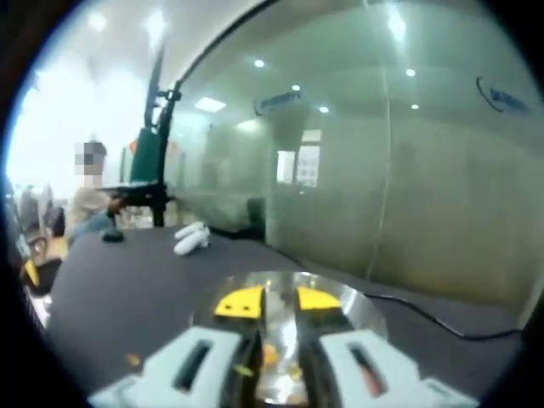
Between the surface at (304, 91) and the surface at (417, 274), the nearer to the camera turns out to be the surface at (417, 274).
Between the surface at (243, 66) and the surface at (360, 115), the nearer to the camera turns out to be the surface at (360, 115).
Between the surface at (338, 176) and the surface at (143, 288), the nearer to the camera turns out to be the surface at (143, 288).
The distance between the lens and the surface at (405, 169) is 34.0 centimeters.
Measured in 3D, the distance from the surface at (417, 274) to the surface at (243, 66) is 116.7 centimeters.
Measured point to point, the surface at (338, 176) and the surface at (405, 169) are 18.7 centimeters apart.
